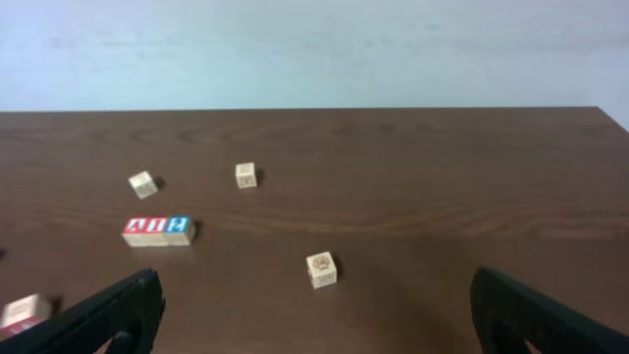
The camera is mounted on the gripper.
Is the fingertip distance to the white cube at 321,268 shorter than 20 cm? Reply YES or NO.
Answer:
NO
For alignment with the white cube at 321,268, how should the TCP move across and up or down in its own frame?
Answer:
right 1.1 cm and down 19.6 cm
